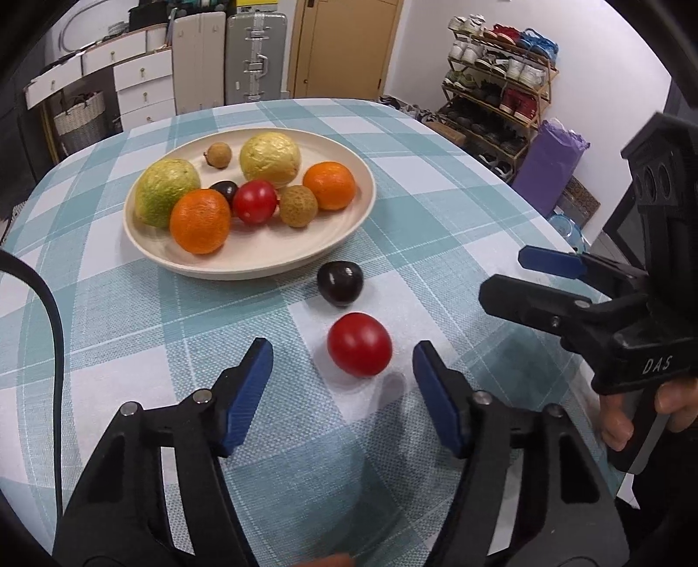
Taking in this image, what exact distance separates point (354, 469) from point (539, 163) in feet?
5.06

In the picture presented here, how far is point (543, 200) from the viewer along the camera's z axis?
1.10 metres

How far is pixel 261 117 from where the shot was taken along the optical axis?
33.6 cm

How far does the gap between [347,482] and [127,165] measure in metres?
0.37

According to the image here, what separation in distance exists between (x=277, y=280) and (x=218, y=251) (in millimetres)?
45

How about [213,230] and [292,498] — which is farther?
[213,230]

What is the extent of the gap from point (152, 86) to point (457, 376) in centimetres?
168.2

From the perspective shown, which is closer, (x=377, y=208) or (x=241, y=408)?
(x=241, y=408)

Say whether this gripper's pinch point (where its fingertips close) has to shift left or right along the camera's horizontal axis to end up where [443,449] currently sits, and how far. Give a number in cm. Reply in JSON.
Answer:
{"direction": "right", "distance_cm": 5.1}

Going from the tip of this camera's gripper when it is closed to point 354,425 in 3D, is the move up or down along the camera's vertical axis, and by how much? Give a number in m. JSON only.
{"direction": "down", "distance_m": 0.037}

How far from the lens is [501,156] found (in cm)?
126.4

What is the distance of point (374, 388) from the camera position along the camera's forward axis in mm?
125

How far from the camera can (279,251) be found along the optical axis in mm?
169

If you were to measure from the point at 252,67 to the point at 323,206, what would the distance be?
4.919 ft

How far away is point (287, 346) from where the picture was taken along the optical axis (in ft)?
0.43

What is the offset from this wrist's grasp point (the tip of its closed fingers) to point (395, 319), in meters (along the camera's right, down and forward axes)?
(0.032, -0.008, 0.023)

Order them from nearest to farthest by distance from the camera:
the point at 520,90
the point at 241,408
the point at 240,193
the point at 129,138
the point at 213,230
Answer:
the point at 241,408 < the point at 213,230 < the point at 240,193 < the point at 129,138 < the point at 520,90

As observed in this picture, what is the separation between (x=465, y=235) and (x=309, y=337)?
0.540 ft

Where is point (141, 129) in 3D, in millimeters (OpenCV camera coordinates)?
(-325, -233, 299)

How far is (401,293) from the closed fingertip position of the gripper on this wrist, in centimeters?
5.6

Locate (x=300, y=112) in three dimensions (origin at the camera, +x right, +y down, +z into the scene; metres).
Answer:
(-0.066, -0.255, 0.369)

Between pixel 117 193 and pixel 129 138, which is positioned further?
pixel 129 138

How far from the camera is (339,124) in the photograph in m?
0.35

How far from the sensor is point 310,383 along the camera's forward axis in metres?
0.12

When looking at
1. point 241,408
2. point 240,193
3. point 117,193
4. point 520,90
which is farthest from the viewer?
point 520,90

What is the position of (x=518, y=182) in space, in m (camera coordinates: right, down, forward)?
(0.981, -0.500, 1.198)

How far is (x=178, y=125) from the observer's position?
12.08 inches
